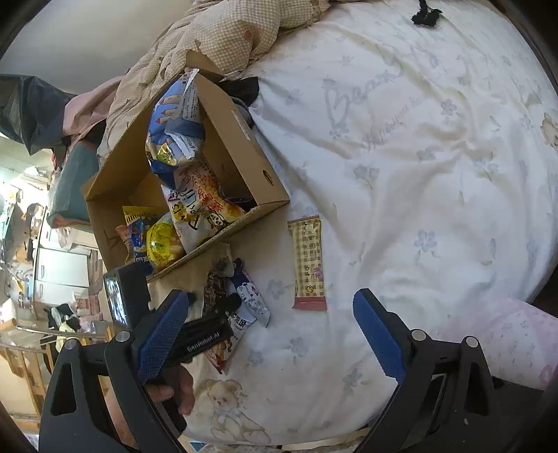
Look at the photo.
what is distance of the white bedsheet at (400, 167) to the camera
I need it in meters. 0.174 m.
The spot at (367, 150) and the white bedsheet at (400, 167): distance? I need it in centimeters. 4.7 cm.
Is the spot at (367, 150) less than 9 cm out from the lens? Nope.
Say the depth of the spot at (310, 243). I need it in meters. 0.221 m.
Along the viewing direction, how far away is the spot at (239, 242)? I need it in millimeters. 275 mm.
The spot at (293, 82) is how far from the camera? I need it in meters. 0.276 m.
